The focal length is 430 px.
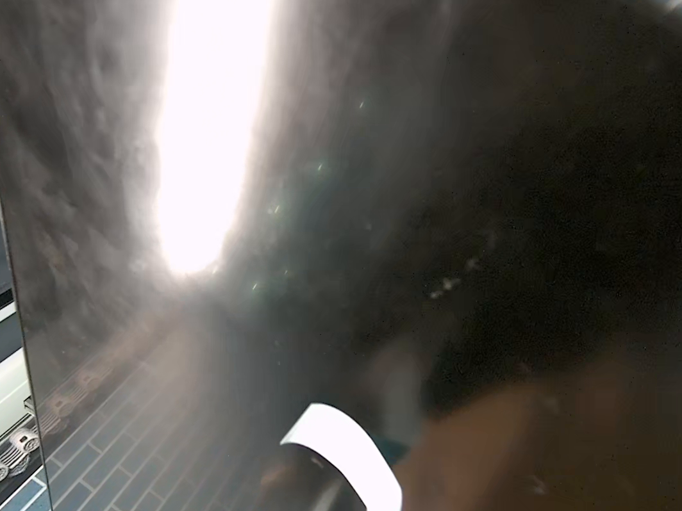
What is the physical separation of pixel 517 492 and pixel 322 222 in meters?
0.072

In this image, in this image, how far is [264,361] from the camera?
104mm

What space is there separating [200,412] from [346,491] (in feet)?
0.165

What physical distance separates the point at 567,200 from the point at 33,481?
1.023 meters

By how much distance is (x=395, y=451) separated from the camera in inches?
4.03

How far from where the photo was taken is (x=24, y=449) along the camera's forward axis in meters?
0.776

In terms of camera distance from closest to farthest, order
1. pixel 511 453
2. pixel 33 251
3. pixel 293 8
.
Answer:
pixel 293 8 → pixel 511 453 → pixel 33 251

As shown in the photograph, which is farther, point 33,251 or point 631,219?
point 33,251

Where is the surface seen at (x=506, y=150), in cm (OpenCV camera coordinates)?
(2.3, -1.4, 6.8)

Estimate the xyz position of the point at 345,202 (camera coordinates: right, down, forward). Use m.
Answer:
(0.000, -0.008, 0.079)

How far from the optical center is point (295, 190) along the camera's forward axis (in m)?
0.081

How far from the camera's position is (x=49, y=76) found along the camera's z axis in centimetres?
8.6

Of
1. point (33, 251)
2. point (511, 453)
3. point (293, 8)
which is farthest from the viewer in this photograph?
point (33, 251)

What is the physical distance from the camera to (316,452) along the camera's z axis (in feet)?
0.362

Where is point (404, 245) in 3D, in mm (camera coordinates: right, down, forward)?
(11, -1, 80)

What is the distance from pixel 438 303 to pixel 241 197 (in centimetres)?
4.2

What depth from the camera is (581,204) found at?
0.069 meters

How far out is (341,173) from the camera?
7.7cm

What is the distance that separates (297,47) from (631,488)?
0.097 m

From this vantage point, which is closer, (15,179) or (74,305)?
(15,179)

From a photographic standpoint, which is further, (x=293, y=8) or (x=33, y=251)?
(x=33, y=251)

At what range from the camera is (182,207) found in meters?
0.091

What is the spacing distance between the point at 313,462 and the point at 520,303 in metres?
0.070
